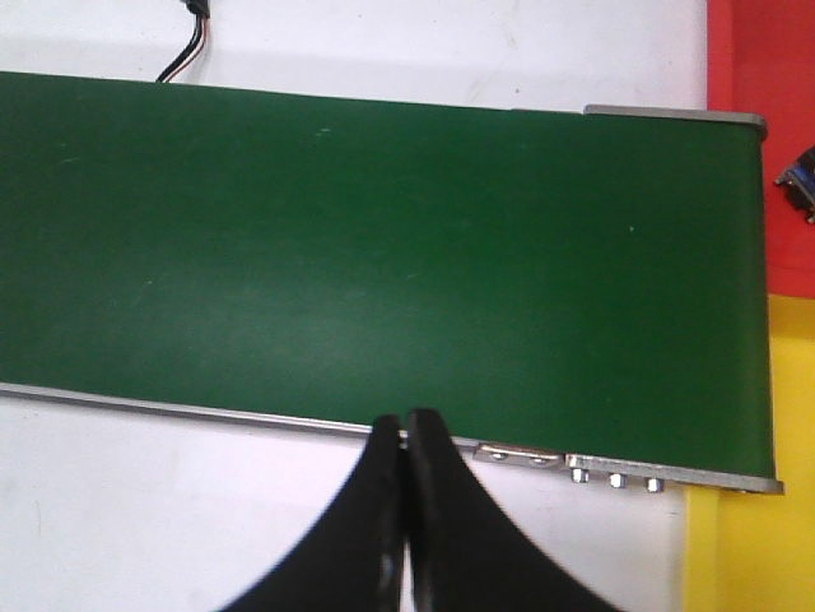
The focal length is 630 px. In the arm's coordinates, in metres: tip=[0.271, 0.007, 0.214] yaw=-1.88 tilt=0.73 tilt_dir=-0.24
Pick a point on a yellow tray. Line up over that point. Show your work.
Yellow tray: pixel (754, 550)
Going straight down, the gripper lands at: (441, 498)
Gap right in the picture ≈ 0.139 m
Gap up in the picture ≈ -0.022 m
Picture right, in the arm's axes = (cos(yaw), sin(yaw)) = (cos(-1.88), sin(-1.88)) = (-0.304, -0.953)
Picture up, in the arm's axes = (-sin(yaw), cos(yaw)) = (0.953, -0.304)
Move = gap right × picture right + gap up × picture up = 0.139 × (-0.304, -0.953) + (-0.022) × (0.953, -0.304) = (-0.063, -0.126) m
Goal = tip + move = (0.271, 0.007) + (-0.063, -0.126) = (0.208, -0.119) m
Distance to move = √((-0.063)² + (-0.126)²) = 0.141 m
Already lined up (within 0.02 m)? 0.141 ≥ 0.02, so no
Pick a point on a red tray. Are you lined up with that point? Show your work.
Red tray: pixel (764, 52)
Going straight down, the gripper lands at: (441, 498)
Gap right in the picture ≈ 0.195 m
Gap up in the picture ≈ 0.246 m
Picture right, in the arm's axes = (cos(yaw), sin(yaw)) = (cos(-1.88), sin(-1.88)) = (-0.304, -0.953)
Picture up, in the arm's axes = (-sin(yaw), cos(yaw)) = (0.953, -0.304)
Move = gap right × picture right + gap up × picture up = 0.195 × (-0.304, -0.953) + 0.246 × (0.953, -0.304) = (0.175, -0.261) m
Goal = tip + move = (0.271, 0.007) + (0.175, -0.261) = (0.446, -0.254) m
Distance to move = √(0.175² + (-0.261)²) = 0.314 m
Lined up (within 0.02 m)? 0.314 ≥ 0.02, so no
